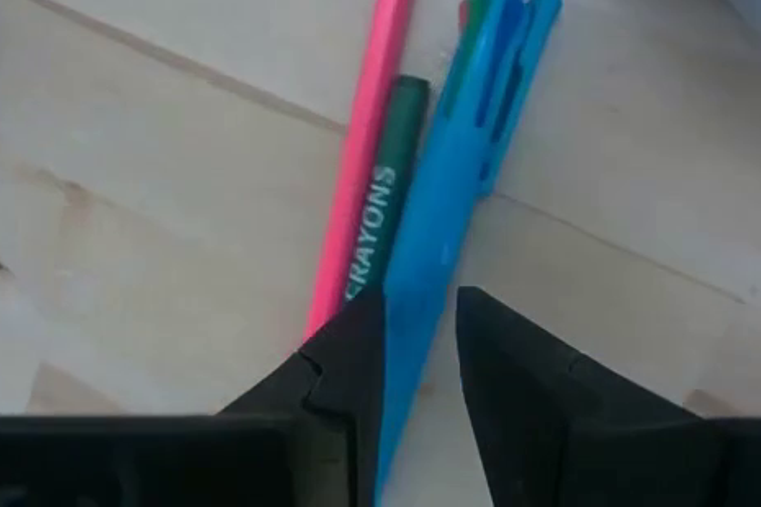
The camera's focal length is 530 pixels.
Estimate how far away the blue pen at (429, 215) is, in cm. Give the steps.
Actual size ≈ 1.4 cm
Endpoints: (405, 207), (467, 229)
Size in pixels = √((467 - 405)² + (229 - 207)²) = 66 px
Depth = focal length · actual size / size in pixels = 530 · 1.4 / 66 = 11.2 cm
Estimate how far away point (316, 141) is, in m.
0.128
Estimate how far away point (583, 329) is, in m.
0.116
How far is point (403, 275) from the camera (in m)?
0.115
